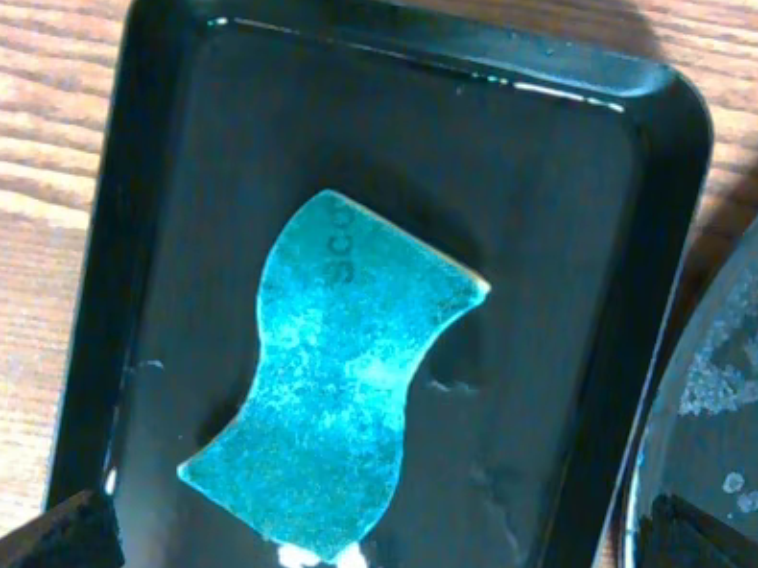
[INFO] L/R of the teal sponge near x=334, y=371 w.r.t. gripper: Left.
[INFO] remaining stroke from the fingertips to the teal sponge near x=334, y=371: 109 millimetres.
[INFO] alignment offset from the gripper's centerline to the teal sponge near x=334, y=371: 15 millimetres to the left, then 41 millimetres down.
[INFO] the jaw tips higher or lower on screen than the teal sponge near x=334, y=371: Lower.
